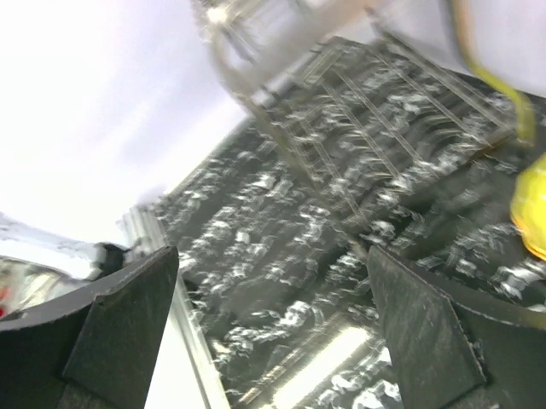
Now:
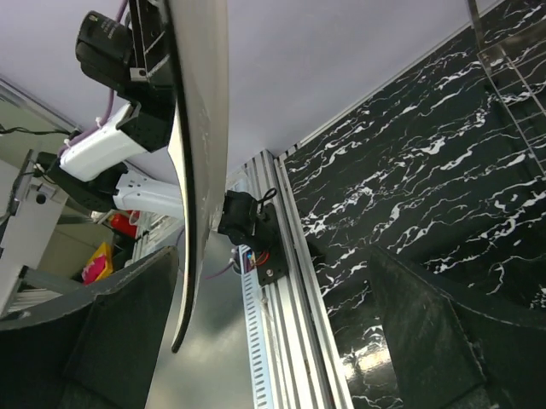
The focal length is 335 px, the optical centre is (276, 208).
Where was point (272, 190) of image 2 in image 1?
[141, 239]
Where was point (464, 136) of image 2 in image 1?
[279, 169]
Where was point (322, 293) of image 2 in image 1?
[191, 317]
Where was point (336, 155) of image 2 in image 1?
[192, 199]
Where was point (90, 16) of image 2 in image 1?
out of view
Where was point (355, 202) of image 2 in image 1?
[211, 235]
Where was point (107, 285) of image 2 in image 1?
on the gripper
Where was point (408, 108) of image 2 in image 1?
[242, 154]
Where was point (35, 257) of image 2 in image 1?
out of view
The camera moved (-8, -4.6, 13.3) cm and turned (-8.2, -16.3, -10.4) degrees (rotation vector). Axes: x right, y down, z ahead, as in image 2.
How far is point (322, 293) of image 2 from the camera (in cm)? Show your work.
Match in image 1: (191, 317)
Lens distortion: small
With the camera's turn undone = (191, 317) rotated by (8.2, 16.3, 10.4) degrees = (276, 256)
Shift in x = 276 - 322 = -46 px
Pixels from centre = 276 - 276 = 0 px
Depth = (focal length * move right - pixels from centre * move ahead) / shift = (335 * (-8) - 0 * 13.3) / (-46) = (-2680 - 0) / (-46) = -2680 / (-46) = 58.3 cm
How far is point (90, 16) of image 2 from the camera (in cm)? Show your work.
Match in image 1: out of view, so can't triangulate
Depth by eye ~ 33.3 cm
